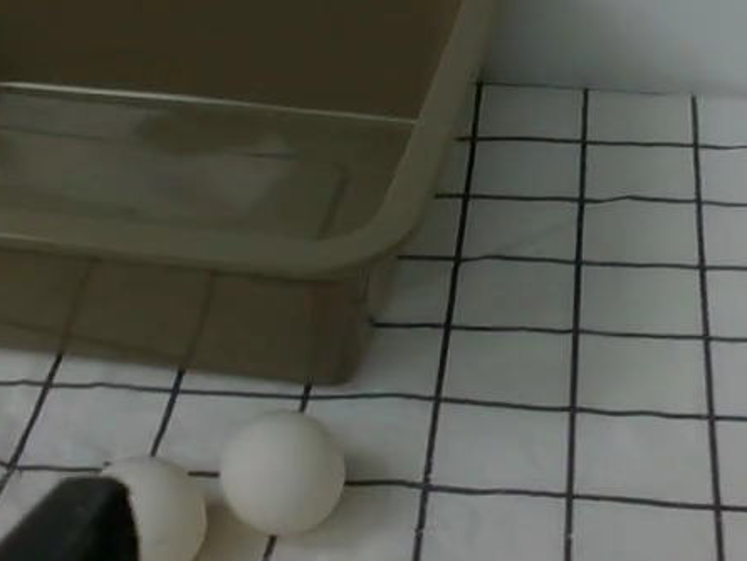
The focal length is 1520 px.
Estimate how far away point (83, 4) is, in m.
0.684
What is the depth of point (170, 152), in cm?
66.8
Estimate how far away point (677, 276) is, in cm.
59.1
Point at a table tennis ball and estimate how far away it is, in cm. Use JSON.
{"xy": [284, 466], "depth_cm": 48.0}
